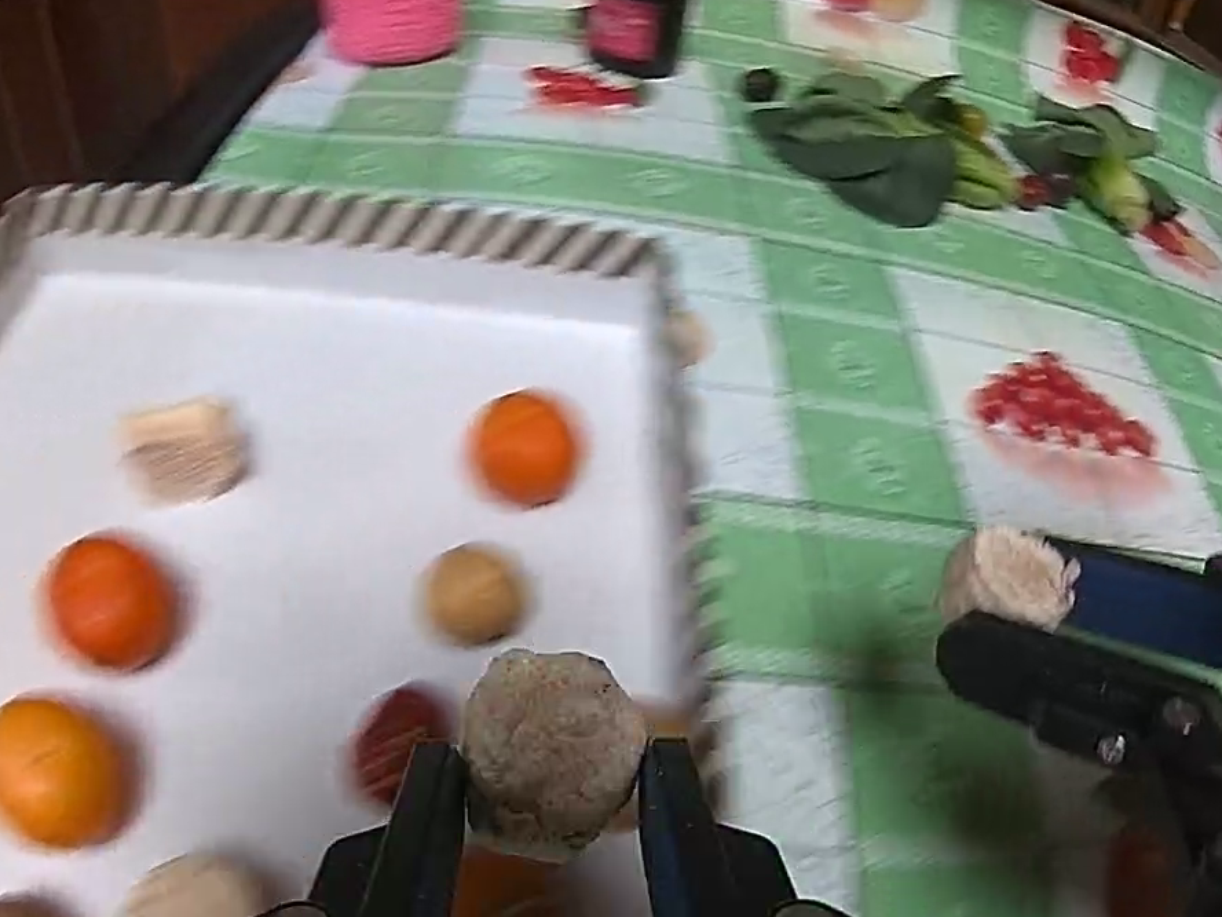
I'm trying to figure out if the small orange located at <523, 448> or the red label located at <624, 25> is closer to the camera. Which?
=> small orange
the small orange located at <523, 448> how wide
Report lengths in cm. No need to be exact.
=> 3
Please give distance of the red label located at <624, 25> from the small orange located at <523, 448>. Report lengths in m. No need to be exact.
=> 0.32
